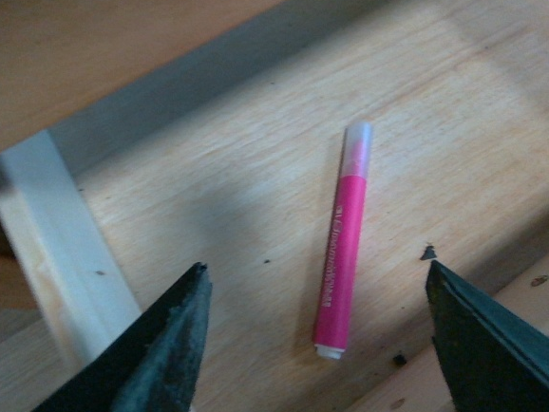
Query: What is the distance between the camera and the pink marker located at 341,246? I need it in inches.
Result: 8.1 inches
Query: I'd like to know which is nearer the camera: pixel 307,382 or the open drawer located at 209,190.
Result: Pixel 307,382
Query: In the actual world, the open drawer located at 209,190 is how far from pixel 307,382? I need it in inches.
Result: 4.6 inches
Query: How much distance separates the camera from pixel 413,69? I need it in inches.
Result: 10.0 inches
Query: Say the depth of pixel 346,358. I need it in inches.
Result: 7.7 inches
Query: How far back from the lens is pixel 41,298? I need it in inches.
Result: 5.4 inches
